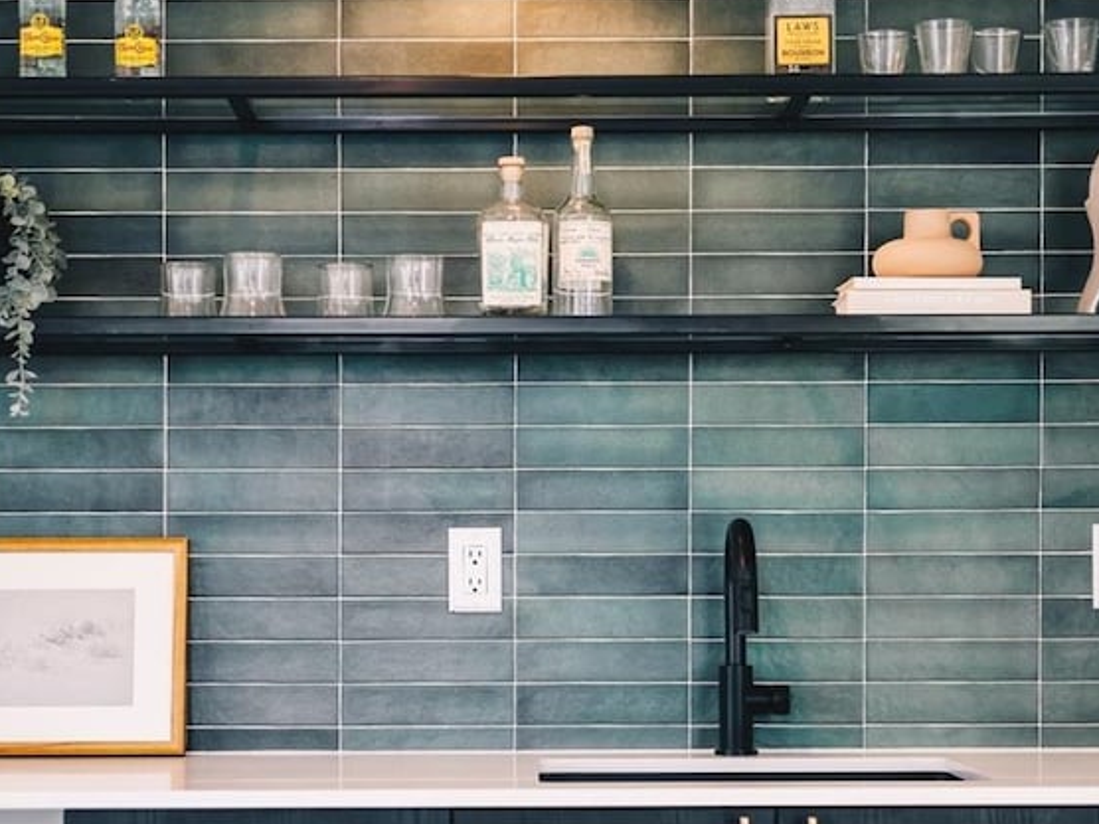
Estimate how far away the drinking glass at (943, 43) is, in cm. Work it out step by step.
Edge pixels: (914, 37), (973, 37)
True size ≈ 8.4 cm
Size in pixels = 973 - 914 = 59 px
Focal length ≈ 1820 px
Distance = focal length · true size / size in pixels = 1820 · 8.4 / 59 = 259.1 cm
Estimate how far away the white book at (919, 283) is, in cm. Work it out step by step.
Edge pixels: (841, 285), (1022, 283)
True size ≈ 25.6 cm
Size in pixels = √((1022 - 841)² + (285 - 283)²) = 181 px
Distance = focal length · true size / size in pixels = 1820 · 25.6 / 181 = 257.4 cm
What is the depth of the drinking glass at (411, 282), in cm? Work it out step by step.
Edge pixels: (414, 254), (414, 318)
True size ≈ 9.2 cm
Size in pixels = 318 - 254 = 64 px
Distance = focal length · true size / size in pixels = 1820 · 9.2 / 64 = 261.6 cm
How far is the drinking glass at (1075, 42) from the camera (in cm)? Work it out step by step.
Edge pixels: (1073, 16), (1072, 74)
True size ≈ 8.2 cm
Size in pixels = √((1073 - 1072)² + (74 - 16)²) = 58 px
Distance = focal length · true size / size in pixels = 1820 · 8.2 / 58 = 257.3 cm
